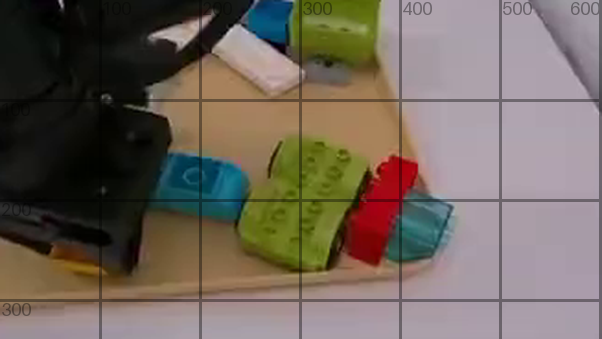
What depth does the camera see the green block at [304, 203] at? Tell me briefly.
Roughly 0.436 metres.
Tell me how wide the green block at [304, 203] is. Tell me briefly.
The green block at [304, 203]: about 0.059 metres.
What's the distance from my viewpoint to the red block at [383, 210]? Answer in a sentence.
I'd say 0.424 metres.
